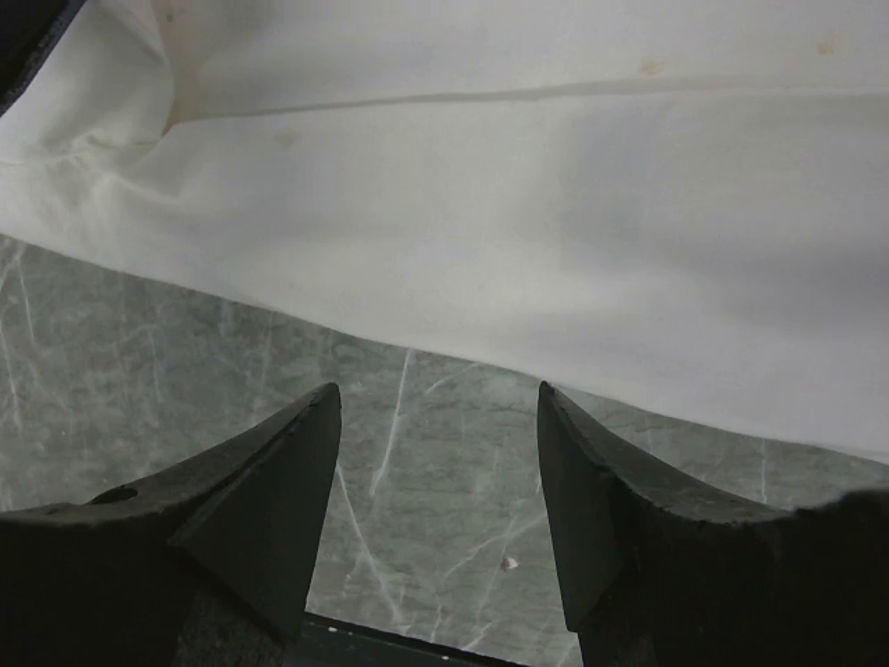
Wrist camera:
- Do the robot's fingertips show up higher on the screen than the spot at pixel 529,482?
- Yes.
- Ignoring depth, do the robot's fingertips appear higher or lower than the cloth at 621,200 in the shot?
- Lower.
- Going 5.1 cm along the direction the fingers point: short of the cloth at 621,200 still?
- Yes.
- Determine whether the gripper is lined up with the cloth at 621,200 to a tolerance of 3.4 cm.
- No.
